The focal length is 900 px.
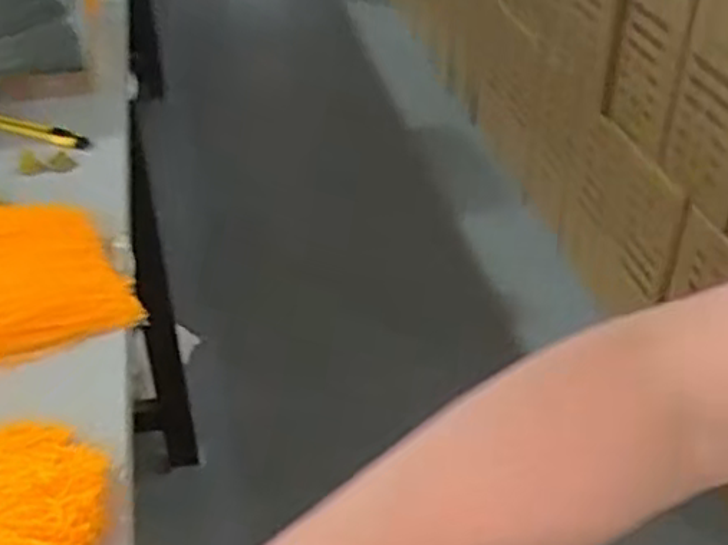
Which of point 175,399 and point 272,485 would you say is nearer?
point 175,399

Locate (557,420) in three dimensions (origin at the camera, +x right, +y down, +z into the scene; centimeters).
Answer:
(7.3, 5.6, 34.2)

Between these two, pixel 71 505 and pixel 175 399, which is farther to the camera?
pixel 175 399

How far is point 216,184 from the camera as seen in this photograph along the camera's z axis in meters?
1.80

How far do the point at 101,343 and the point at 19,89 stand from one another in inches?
16.19

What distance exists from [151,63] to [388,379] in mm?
1282

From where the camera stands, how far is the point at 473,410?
0.35 m

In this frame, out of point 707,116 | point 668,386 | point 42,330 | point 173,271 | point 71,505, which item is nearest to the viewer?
point 668,386

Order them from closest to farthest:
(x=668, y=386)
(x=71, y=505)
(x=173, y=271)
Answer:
(x=668, y=386), (x=71, y=505), (x=173, y=271)

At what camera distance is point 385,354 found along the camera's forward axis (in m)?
1.72

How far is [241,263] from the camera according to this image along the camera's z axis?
1.81m

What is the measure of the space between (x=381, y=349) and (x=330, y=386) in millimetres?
124

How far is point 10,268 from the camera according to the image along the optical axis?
615 mm

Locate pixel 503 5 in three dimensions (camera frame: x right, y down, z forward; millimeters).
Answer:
(367, -706, 2373)

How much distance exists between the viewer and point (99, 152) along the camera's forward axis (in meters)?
0.83

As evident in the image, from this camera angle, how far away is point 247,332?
5.578ft

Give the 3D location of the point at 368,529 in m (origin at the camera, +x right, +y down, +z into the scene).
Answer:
(0.002, 0.096, 0.333)

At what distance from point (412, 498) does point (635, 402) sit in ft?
0.30

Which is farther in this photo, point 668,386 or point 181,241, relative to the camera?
point 181,241

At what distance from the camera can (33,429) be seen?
1.750 feet

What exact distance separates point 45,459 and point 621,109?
1.42 metres

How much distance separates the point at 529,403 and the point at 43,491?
27.2 centimetres

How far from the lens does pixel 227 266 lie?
1754mm
